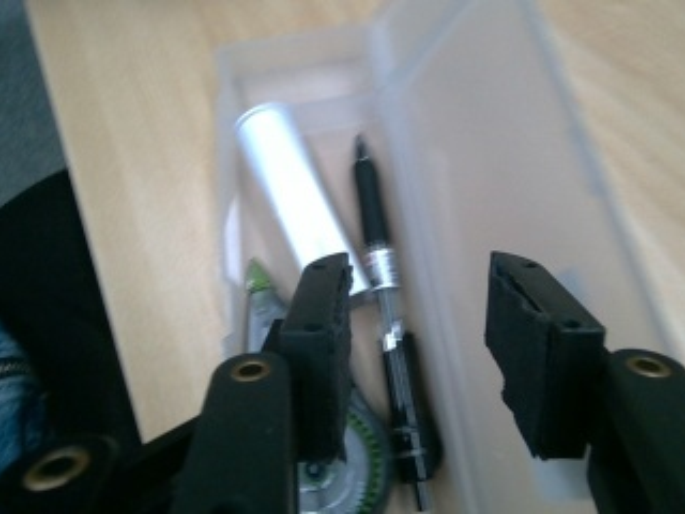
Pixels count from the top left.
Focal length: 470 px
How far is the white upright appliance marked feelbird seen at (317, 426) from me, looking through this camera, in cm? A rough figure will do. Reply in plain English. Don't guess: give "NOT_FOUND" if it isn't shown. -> NOT_FOUND
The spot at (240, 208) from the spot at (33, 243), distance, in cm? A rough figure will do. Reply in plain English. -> Approximately 17 cm.
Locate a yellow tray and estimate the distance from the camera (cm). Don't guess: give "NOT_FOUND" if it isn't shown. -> NOT_FOUND
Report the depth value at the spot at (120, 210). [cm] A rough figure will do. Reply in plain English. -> Close to 21 cm.
